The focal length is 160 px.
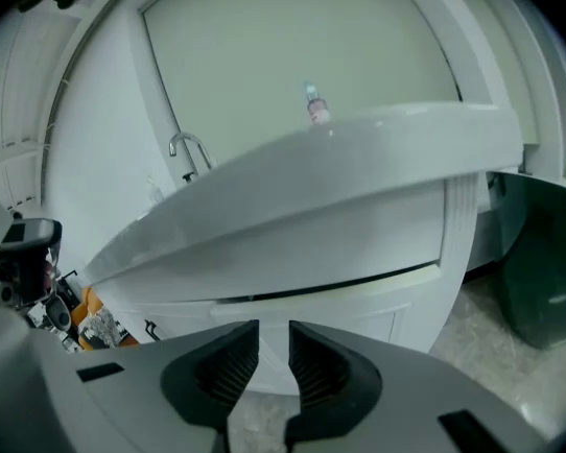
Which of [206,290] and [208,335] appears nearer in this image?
[208,335]

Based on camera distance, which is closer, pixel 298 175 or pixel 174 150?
pixel 298 175

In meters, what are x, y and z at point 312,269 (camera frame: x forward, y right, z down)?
(0.153, 0.030, 0.043)

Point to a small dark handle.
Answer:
[149,330]

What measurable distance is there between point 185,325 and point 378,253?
35.9 cm

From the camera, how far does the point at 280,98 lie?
2.089ft

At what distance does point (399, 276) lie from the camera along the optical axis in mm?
139

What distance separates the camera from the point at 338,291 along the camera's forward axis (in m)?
0.154

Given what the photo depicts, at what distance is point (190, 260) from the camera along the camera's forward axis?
17.0 cm

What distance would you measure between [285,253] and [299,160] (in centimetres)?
9.0

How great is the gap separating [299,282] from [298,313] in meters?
0.040

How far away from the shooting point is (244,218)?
3.99 inches

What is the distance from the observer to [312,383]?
0.229 feet

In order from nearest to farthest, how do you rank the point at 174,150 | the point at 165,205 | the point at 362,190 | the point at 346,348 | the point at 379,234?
the point at 346,348
the point at 362,190
the point at 165,205
the point at 379,234
the point at 174,150

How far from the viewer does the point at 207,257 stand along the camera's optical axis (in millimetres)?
163

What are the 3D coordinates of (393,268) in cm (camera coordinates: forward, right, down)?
(14.1, 11.4, 4.1)

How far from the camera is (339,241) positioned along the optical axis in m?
0.138

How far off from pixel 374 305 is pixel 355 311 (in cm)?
2.2
